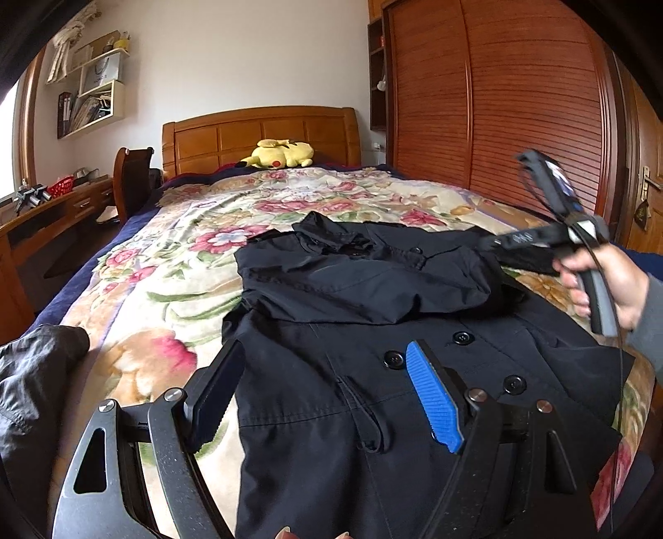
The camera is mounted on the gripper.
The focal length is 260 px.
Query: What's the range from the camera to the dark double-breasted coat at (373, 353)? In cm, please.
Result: 25.9
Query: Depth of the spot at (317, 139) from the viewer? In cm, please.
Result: 168.6
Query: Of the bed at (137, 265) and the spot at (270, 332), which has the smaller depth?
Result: spot at (270, 332)
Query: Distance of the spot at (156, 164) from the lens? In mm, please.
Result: 1450
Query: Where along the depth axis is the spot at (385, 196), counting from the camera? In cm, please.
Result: 97.0
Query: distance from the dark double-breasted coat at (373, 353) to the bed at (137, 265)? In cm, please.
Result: 55.9
